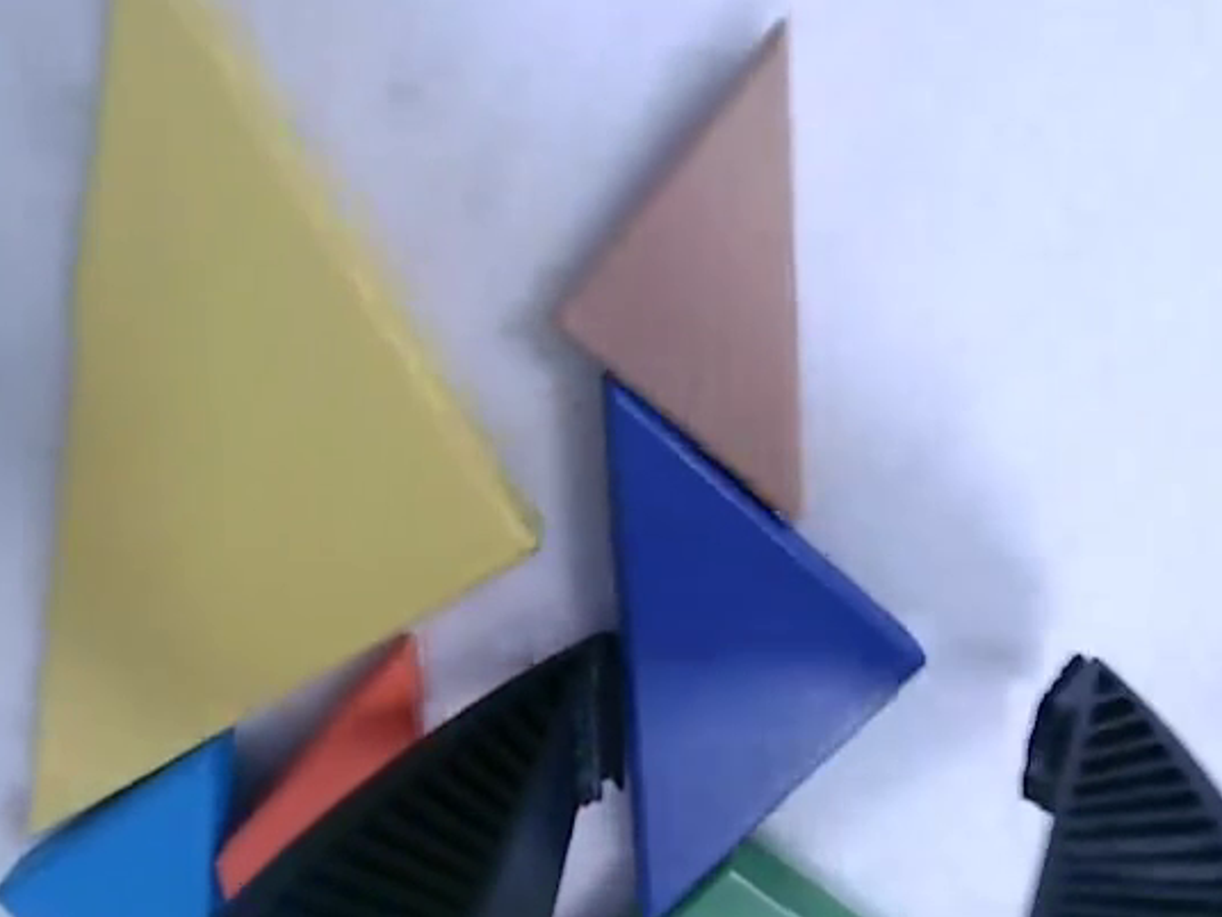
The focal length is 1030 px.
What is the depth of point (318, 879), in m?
0.086
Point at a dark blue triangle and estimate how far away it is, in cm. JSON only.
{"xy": [723, 635], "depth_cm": 10.7}
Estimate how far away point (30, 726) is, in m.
0.114
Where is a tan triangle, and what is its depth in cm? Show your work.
Position in the image: (712, 293)
Edge pixels: (576, 276), (795, 270)
Apparent size = √((795 − 576)² + (276 − 270)²) = 219 px
Actual size ≈ 2.1 cm
Depth = focal length × actual size / apparent size = 1030 × 2.1 / 219 = 9.9 cm
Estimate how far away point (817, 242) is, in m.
0.102
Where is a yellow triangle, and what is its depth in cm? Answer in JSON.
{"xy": [235, 452], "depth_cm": 10.1}
